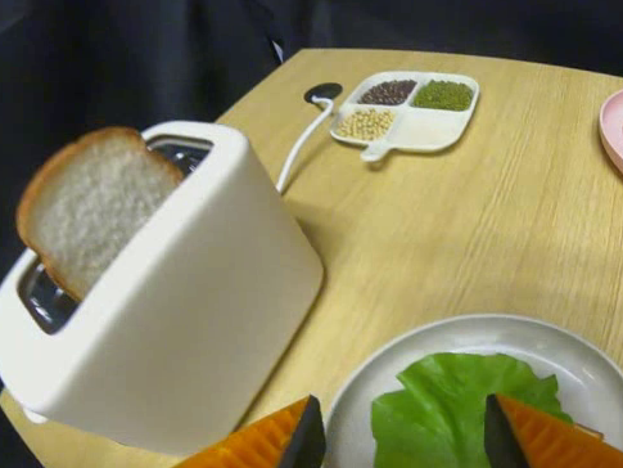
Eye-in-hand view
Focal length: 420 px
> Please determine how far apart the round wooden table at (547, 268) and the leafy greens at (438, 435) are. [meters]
0.173 m
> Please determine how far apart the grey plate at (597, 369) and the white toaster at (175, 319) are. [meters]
0.246 m
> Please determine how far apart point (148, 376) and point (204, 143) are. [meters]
0.148 m
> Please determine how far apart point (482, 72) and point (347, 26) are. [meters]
0.427 m
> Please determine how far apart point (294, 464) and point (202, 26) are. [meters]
0.971 m
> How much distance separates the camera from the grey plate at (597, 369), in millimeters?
202 mm
